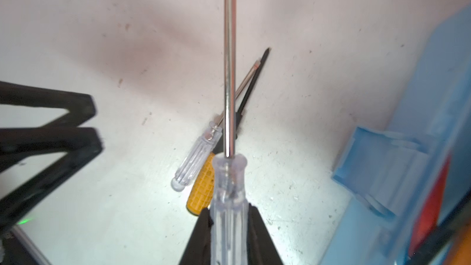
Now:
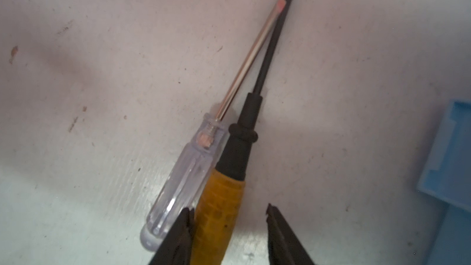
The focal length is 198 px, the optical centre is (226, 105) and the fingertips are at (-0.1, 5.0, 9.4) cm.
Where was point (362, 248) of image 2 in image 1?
[298, 213]
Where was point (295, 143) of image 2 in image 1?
[260, 143]
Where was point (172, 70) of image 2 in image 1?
[195, 95]
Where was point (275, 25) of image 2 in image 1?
[254, 74]
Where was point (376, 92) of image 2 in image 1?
[313, 116]
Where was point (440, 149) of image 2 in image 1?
[344, 155]
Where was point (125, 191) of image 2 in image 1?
[167, 160]
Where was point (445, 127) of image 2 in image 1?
[349, 142]
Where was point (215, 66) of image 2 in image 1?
[218, 95]
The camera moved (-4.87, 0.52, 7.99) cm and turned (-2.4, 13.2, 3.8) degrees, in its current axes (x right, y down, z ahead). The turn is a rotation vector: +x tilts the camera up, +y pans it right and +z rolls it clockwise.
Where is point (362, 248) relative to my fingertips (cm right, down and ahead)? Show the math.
Same point in image 1: (298, 213)
Lens distortion: small
Without the rotation = (298, 213) rotated by (2.4, -13.2, -3.8) degrees = (255, 194)
Parallax in x = 255 - 362 = -107 px
Pixels from centre = 255 - 226 = 29 px
Depth = (focal length * move right - pixels from centre * move ahead) / parallax = (198 * (-4.87) - 29 * 7.99) / (-107) = (-964.26 - 231.71) / (-107) = -1195.97 / (-107) = 11.2 cm
Right of the camera ≈ 7.8 cm
Down from the camera ≈ 7.6 cm
From the fingertips = (right, down, depth) - fingertips = (7.8, 7.6, 11.2) - (-0.1, 5.0, 9.4) = (7.9, 2.6, 1.8) cm
Is that point where the fingertips would close? no
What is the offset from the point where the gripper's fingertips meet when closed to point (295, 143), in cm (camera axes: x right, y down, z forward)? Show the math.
Same point in image 1: (260, 143)
Lens distortion: small
Without the rotation = (260, 143) rotated by (2.4, -13.2, -3.8) degrees = (216, 133)
Parallax in x = 216 - 295 = -79 px
Pixels from centre = 216 - 226 = -10 px
Depth = (focal length * move right - pixels from centre * move ahead) / parallax = (198 * (-4.87) - (-10) * 7.99) / (-79) = (-964.26 - (-79.9)) / (-79) = -884.36 / (-79) = 11.2 cm
Right of the camera = (x - centre x) * depth / focal length = (295 - 226) * 11.2 / 198 = 3.9 cm
Down from the camera = (y - centre y) * depth / focal length = (143 - 105) * 11.2 / 198 = 2.1 cm
From the fingertips = (right, down, depth) - fingertips = (3.9, 2.1, 11.2) - (-0.1, 5.0, 9.4) = (4.0, -2.9, 1.8) cm
Is that point where the fingertips would close? no
